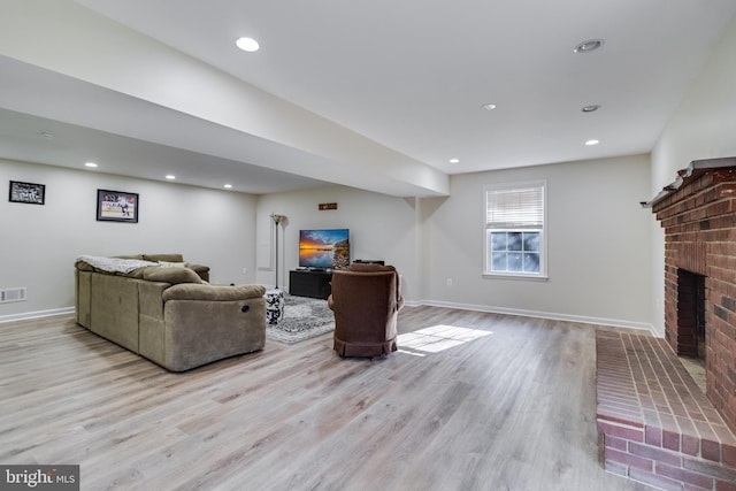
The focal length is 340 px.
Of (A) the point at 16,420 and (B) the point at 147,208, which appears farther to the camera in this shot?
(B) the point at 147,208

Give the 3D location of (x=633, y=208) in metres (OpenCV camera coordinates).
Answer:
(3.73, -0.52, 4.79)

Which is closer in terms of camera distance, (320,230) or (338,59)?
(338,59)

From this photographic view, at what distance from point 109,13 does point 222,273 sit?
684 cm

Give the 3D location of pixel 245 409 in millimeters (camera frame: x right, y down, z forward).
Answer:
(-892, 1198, 2482)

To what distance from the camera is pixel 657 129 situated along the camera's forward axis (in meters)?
3.74

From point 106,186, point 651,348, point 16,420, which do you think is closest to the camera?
point 16,420

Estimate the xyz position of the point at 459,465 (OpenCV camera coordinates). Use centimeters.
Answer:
(50, 121, 188)

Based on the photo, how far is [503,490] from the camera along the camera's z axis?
1.68m

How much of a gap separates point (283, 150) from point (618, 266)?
4855 millimetres

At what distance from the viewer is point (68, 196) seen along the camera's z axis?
5.75 metres

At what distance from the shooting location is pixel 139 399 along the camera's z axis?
263 centimetres

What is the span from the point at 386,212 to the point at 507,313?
2932 millimetres

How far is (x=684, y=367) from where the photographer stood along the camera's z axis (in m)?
2.50

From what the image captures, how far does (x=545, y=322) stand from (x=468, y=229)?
6.39 ft

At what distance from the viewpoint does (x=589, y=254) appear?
16.7ft

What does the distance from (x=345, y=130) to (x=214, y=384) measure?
9.39ft

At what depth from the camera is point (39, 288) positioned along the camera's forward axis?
5.43 m

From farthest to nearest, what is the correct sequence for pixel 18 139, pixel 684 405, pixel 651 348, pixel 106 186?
pixel 106 186 > pixel 18 139 > pixel 651 348 > pixel 684 405

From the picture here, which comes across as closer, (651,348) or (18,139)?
(651,348)

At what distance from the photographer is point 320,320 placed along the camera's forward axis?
516 centimetres

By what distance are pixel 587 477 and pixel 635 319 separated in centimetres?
402

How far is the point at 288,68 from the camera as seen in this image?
99.3 inches
